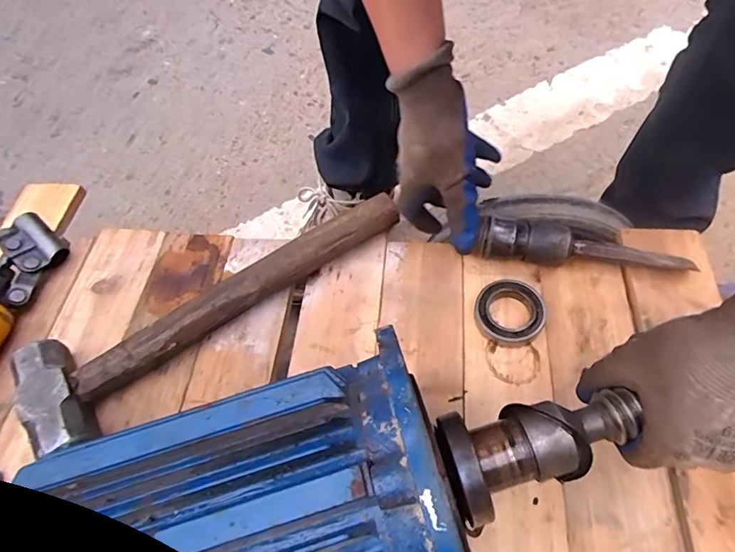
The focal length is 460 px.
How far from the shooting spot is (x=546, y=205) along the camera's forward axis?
1.610ft

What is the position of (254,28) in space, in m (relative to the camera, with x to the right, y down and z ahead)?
(-0.266, -0.587, 1.125)

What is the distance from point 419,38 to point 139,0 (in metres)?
1.21

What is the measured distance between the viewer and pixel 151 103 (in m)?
1.05

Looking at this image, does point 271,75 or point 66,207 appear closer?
point 66,207

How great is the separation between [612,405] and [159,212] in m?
0.87

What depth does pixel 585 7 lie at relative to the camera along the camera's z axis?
3.445 ft

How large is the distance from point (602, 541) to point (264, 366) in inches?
12.59

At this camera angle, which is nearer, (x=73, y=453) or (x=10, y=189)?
(x=73, y=453)

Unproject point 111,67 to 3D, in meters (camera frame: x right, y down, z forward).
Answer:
(-0.593, -0.485, 1.128)

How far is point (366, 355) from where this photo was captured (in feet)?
1.46

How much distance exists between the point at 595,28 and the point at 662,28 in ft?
0.49

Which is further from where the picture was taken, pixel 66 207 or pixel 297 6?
pixel 297 6

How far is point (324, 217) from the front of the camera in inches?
28.89

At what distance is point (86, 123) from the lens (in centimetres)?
105.7

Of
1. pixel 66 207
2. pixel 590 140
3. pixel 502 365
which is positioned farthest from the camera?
pixel 590 140

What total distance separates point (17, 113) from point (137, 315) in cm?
95.7

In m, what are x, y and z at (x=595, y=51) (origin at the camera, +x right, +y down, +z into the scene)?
(0.509, -0.500, 0.999)

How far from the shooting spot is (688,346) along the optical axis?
251 millimetres

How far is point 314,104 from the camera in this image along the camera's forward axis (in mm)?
987

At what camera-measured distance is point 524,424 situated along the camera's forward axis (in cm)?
28.2

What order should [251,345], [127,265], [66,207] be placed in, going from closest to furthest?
[251,345] < [127,265] < [66,207]

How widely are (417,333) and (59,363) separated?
32.9 centimetres
